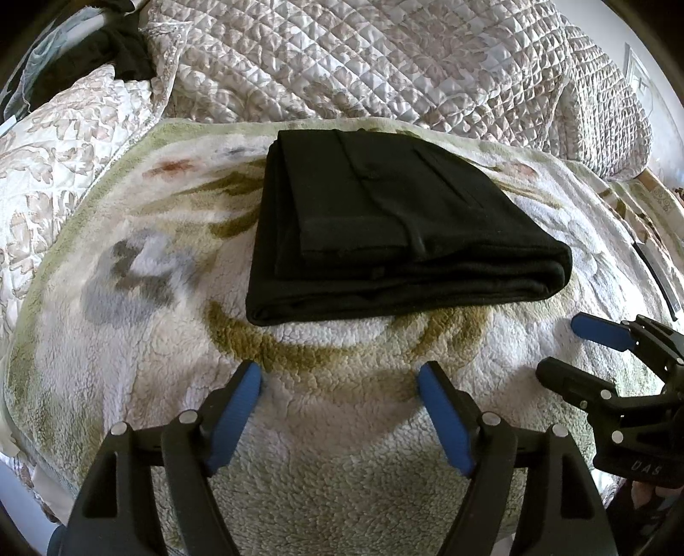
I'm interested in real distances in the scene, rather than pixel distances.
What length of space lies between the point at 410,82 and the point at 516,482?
0.52 meters

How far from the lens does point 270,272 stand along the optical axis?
0.13m

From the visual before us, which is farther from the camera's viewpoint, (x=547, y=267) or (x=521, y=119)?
(x=521, y=119)

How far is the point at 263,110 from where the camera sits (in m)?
0.34

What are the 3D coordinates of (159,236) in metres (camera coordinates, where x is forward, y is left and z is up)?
(0.157, 0.131, 0.042)

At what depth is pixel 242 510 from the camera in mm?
72

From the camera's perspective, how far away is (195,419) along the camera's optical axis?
0.217 feet

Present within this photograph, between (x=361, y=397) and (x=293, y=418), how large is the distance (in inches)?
1.20

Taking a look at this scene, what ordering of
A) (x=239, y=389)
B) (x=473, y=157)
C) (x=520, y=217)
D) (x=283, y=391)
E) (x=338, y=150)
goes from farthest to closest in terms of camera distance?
(x=473, y=157), (x=338, y=150), (x=520, y=217), (x=283, y=391), (x=239, y=389)

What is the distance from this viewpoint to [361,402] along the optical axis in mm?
105

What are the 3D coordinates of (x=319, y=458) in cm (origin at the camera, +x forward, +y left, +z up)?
(8.9, 0.7, -6.5)

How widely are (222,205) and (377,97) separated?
0.34 metres

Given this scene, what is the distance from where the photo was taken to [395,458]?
0.09m

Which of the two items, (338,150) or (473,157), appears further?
(473,157)

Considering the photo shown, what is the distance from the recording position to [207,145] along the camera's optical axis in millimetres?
265

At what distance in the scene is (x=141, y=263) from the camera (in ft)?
0.46

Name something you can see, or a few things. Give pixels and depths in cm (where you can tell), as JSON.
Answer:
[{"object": "quilted beige bedspread", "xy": [384, 64]}, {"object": "black pants", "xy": [384, 231], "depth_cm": 11.6}, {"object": "fleece floral blanket", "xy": [149, 265], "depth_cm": 14.0}]

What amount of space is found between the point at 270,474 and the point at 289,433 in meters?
0.02
